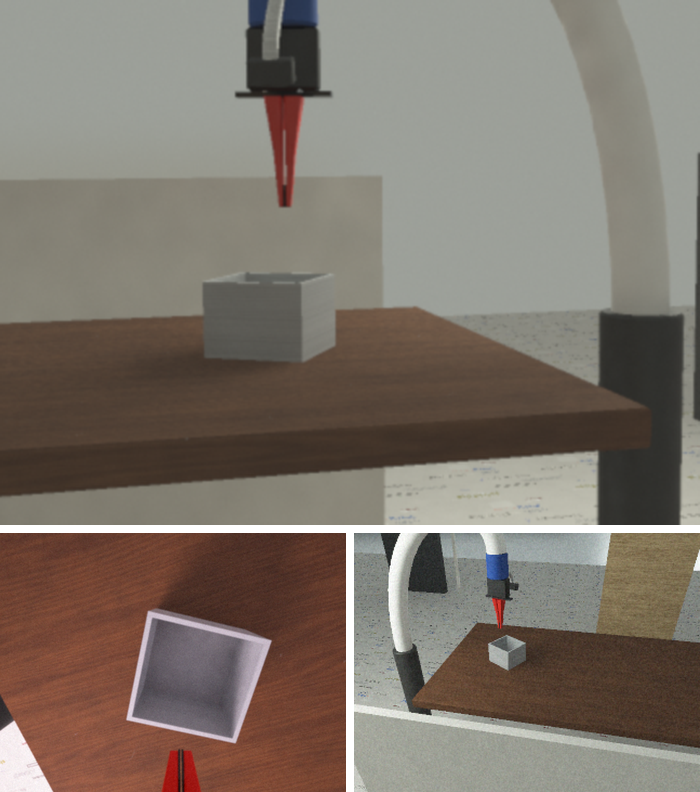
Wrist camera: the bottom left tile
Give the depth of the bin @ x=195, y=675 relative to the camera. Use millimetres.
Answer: 260
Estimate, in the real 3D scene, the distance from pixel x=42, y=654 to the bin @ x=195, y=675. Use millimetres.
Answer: 178
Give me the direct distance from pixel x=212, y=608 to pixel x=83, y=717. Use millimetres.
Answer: 203
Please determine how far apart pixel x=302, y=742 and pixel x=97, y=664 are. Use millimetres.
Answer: 272
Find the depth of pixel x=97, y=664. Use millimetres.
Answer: 262
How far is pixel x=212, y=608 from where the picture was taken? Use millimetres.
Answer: 243
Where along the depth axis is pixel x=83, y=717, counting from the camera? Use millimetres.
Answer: 281
